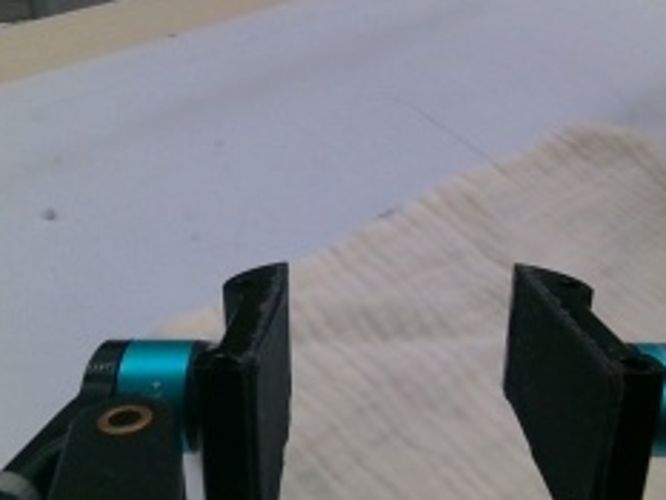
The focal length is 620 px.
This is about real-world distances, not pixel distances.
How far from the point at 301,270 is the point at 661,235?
0.182 m

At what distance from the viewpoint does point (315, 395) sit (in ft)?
0.703

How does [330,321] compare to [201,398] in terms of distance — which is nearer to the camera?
[201,398]

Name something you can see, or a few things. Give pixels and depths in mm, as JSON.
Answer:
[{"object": "cloth", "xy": [618, 255], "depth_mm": 289}]

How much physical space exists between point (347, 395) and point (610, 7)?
1.346 ft

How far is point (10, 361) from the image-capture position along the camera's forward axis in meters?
0.207

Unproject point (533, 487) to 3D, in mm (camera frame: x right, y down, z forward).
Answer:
(67, 80, 203)

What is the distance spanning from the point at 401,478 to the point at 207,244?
121 millimetres

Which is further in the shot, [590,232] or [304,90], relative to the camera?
[304,90]

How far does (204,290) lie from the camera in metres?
0.239

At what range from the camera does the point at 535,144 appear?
0.339 metres

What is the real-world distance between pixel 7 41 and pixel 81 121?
3.49 inches

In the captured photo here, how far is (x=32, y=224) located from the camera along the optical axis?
0.815 feet

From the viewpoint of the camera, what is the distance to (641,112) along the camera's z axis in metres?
0.381

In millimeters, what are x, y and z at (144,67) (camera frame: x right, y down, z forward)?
(-99, -95, 332)

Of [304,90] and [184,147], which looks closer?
[184,147]

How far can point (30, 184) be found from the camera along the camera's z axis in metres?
0.263

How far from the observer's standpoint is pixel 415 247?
271mm
